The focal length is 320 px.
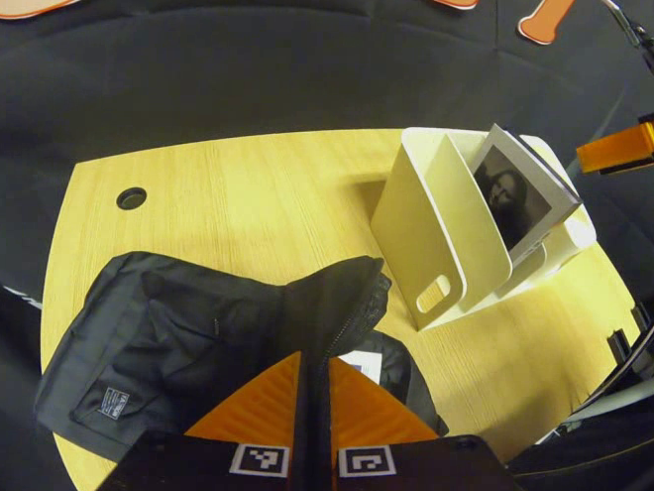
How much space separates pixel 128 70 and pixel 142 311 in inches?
16.40

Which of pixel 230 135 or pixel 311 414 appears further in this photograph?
pixel 230 135

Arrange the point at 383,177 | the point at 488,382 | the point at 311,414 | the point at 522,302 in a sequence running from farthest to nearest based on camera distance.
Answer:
the point at 383,177
the point at 522,302
the point at 488,382
the point at 311,414

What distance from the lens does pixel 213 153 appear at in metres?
0.566

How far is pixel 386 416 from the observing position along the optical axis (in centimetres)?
9.5

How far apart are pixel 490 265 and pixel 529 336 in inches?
8.25

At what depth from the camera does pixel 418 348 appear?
15.99 inches

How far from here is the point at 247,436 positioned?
79 mm

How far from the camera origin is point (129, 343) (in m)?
0.277

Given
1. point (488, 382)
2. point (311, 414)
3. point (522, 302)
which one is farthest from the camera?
point (522, 302)

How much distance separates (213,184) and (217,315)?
11.48 inches

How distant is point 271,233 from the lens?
477 mm

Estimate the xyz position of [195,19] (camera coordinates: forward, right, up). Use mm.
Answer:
(314, -181, 369)

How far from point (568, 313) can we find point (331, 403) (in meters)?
0.621

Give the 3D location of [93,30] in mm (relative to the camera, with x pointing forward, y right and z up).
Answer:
(256, -332, 356)

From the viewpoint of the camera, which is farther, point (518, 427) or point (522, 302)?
point (522, 302)

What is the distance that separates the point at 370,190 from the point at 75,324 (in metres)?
0.522

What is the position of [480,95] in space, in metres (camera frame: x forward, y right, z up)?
(0.630, 0.383, 0.408)

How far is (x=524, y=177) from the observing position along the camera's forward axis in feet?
1.147

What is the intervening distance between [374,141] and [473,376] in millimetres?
565

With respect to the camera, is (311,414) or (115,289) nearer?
(311,414)

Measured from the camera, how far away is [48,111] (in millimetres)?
342

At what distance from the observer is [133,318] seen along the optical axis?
0.292 metres
